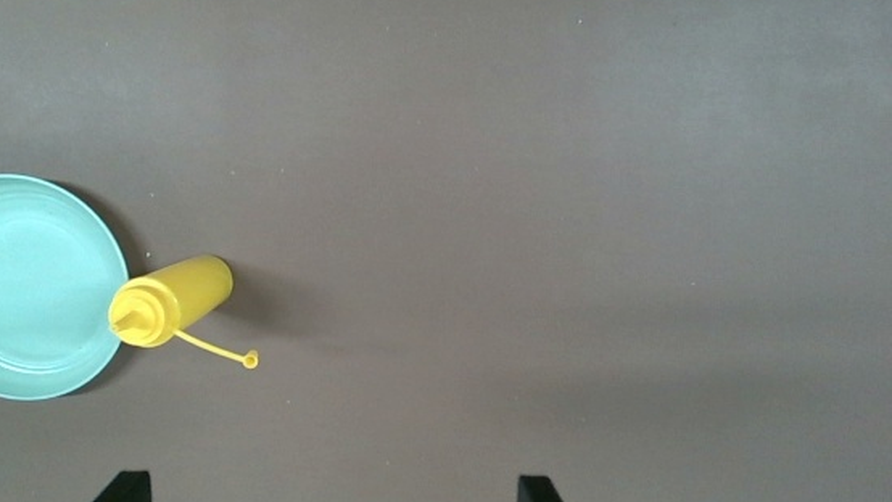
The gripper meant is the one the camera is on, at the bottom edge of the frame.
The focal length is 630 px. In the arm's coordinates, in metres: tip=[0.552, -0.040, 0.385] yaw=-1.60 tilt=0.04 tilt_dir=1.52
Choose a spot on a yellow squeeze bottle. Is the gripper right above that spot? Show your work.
Yellow squeeze bottle: pixel (177, 300)
Spot straight below the gripper: (379, 280)
Error right in the picture ≈ -0.127 m
Error up in the picture ≈ 0.008 m (measured parallel to the ground, though from here the point appears below the landing spot)
Picture right, in the arm's axes = (cos(yaw), sin(yaw)) = (cos(-1.60), sin(-1.60)) = (-0.029, -1.000)
Picture up, in the arm's axes = (-sin(yaw), cos(yaw)) = (1.000, -0.029)
Move = error right × picture right + error up × picture up = -0.127 × (-0.029, -1.000) + 0.008 × (1.000, -0.029) = (0.012, 0.127) m
Target = tip + move = (0.552, -0.040) + (0.012, 0.127) = (0.564, 0.087) m
Distance to move = √(0.012² + 0.127²) = 0.128 m
Lined up (within 0.02 m)? 0.128 ≥ 0.02, so no
